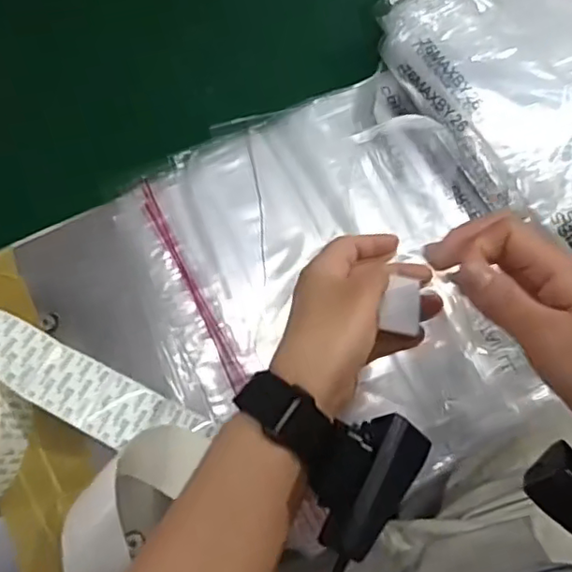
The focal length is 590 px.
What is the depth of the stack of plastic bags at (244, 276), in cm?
39.7
